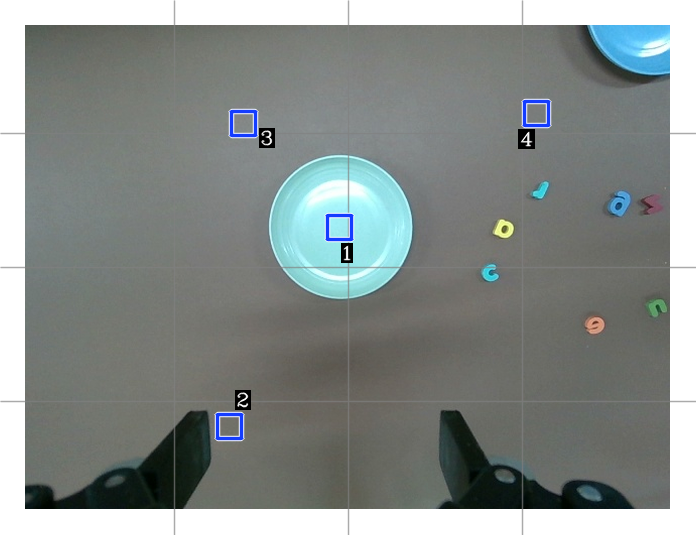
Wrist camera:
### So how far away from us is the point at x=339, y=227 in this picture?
Roughly 55.7cm.

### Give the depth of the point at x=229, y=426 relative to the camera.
Roughly 60.8cm.

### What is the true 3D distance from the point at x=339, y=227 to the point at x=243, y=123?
Roughly 19.7cm.

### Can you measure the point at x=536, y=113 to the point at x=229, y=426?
Roughly 64.7cm.

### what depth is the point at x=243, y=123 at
Roughly 54.1cm.

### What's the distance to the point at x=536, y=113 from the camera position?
Roughly 54.0cm.

